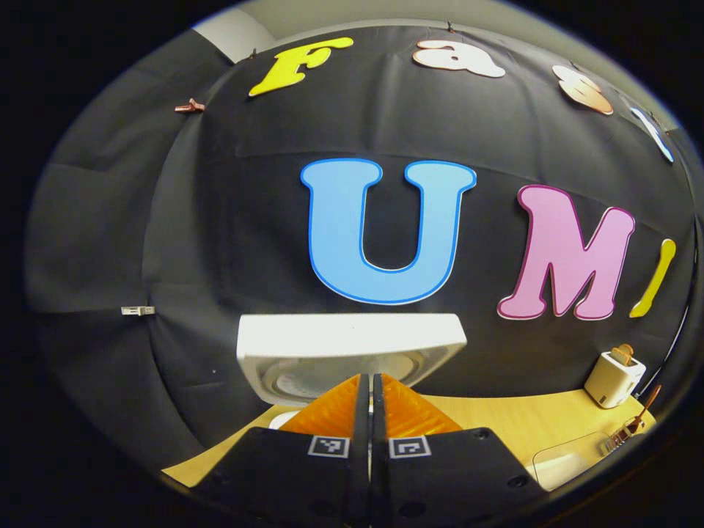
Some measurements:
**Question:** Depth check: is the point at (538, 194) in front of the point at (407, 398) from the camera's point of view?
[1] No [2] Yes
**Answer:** 1

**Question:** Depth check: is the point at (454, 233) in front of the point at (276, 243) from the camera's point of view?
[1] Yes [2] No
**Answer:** 1

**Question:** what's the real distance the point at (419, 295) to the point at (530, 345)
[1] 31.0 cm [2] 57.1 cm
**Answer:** 1

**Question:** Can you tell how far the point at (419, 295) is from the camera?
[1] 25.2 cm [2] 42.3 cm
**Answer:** 2

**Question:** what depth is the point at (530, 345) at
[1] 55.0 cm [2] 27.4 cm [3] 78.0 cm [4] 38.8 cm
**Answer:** 4

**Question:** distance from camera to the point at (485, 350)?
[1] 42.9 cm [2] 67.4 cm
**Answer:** 1

